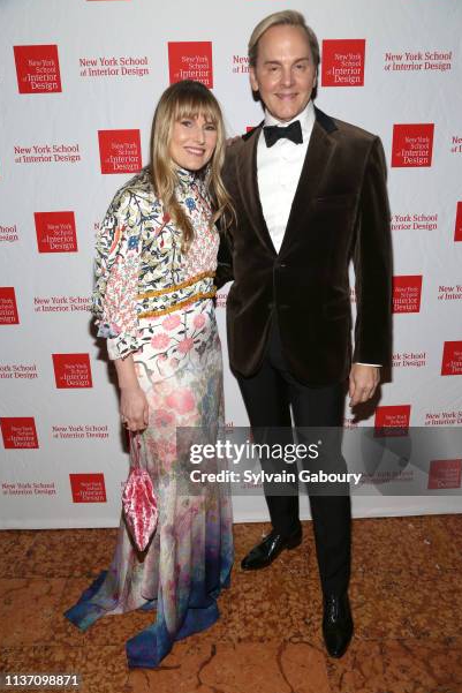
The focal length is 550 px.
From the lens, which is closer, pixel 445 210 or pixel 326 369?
pixel 326 369

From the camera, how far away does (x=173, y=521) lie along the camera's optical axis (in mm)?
2031

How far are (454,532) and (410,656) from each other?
0.87m

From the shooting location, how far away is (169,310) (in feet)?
6.16

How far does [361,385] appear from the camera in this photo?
207 cm

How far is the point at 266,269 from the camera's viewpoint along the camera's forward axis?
6.52ft

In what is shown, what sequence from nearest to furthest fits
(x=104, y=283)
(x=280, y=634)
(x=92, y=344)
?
(x=104, y=283) < (x=280, y=634) < (x=92, y=344)

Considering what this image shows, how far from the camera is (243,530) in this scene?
9.40 ft

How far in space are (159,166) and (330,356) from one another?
901 mm

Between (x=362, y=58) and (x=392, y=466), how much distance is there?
77.5 inches

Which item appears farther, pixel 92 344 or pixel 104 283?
pixel 92 344

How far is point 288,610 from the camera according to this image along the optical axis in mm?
2305

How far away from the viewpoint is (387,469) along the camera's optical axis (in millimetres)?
2913

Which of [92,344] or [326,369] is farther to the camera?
[92,344]

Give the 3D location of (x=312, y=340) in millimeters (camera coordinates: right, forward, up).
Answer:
(300, 2008, 21)

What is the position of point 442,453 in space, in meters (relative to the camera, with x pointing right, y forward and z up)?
(1.12, 2.89, -0.57)

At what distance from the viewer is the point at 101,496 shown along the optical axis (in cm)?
290

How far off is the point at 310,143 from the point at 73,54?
110 cm

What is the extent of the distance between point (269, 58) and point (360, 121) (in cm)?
64

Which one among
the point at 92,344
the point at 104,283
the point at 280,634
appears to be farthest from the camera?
the point at 92,344

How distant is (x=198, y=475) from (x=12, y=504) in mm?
1371

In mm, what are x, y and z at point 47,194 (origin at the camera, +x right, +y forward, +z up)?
(-812, 2419, 674)

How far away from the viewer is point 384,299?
200 cm
